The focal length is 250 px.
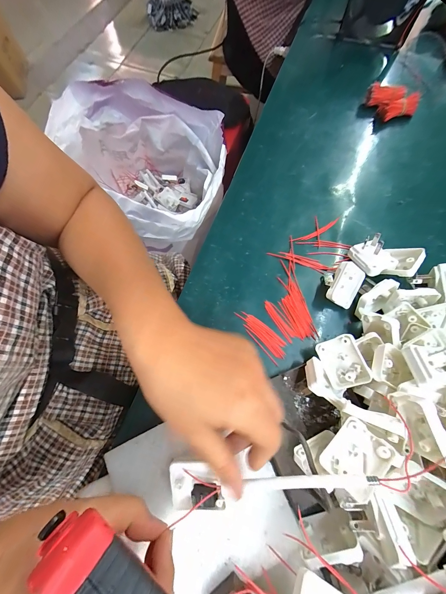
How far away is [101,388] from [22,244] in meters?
0.152

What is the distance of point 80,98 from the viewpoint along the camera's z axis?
19.67 inches

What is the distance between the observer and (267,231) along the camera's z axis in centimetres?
34.1

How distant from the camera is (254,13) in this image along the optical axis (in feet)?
2.203

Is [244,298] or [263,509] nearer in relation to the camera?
[263,509]

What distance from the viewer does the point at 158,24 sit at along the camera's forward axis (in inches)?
61.41

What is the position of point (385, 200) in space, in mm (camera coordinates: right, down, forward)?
(232, -139, 353)

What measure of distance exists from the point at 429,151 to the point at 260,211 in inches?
11.79

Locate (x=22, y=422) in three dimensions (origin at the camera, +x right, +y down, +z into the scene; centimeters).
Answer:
(-17.9, 11.2, 21.9)

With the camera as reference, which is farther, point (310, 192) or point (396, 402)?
point (310, 192)

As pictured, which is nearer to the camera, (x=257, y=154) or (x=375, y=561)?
(x=375, y=561)

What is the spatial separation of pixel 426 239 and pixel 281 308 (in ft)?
0.724

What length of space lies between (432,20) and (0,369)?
2.995 feet

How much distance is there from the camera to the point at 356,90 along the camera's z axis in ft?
1.364

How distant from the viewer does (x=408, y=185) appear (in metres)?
0.366

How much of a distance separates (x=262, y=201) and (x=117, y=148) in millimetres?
460

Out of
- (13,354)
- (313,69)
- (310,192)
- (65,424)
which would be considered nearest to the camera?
(13,354)

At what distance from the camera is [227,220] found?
345mm

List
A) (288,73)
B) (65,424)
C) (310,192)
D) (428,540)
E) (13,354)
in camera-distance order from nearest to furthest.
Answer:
(13,354) < (428,540) < (65,424) < (310,192) < (288,73)

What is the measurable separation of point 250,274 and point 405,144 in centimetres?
33.9

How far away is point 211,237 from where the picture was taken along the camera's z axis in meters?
0.329

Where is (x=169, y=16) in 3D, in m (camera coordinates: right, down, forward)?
(-0.321, -1.684, 1.481)

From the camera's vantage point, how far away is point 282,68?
42.3cm
